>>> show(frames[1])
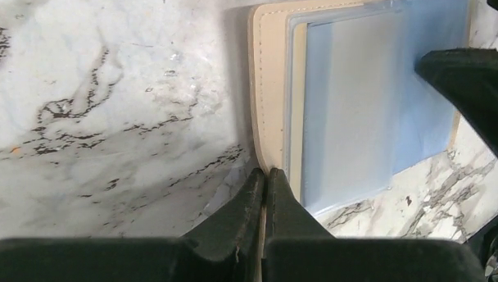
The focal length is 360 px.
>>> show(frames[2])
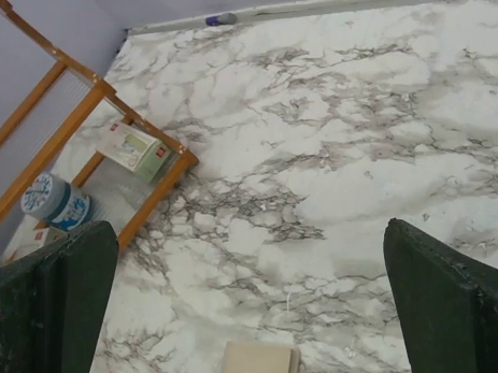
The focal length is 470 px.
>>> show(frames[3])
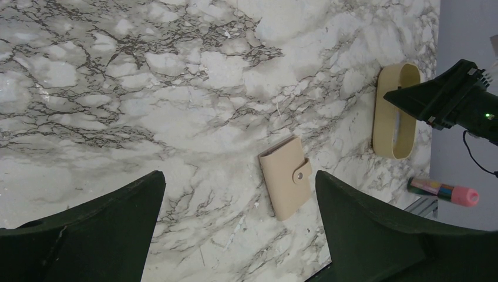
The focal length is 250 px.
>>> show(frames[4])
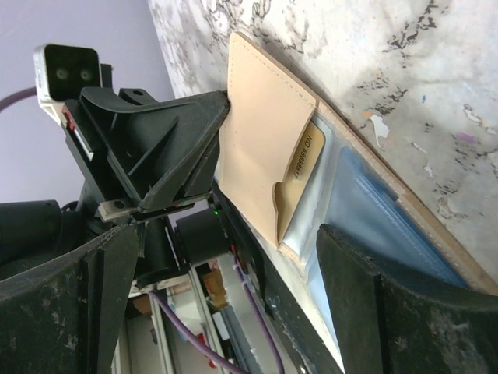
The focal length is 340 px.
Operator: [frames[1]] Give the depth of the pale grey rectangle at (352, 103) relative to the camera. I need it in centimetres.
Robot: 17 cm
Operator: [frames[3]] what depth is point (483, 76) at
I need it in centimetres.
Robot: 36 cm
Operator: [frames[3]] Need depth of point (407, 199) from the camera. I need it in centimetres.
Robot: 66 cm
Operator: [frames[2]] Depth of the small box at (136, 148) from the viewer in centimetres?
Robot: 64 cm
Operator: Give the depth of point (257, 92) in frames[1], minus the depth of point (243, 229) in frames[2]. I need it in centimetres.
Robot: -41 cm
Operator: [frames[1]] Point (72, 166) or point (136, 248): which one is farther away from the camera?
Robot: point (72, 166)
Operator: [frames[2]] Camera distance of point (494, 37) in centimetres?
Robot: 50 cm
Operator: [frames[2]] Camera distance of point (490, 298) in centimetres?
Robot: 8 cm
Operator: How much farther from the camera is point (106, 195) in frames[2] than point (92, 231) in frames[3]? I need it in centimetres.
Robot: 63 cm
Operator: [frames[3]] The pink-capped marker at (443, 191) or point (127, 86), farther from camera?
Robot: the pink-capped marker at (443, 191)
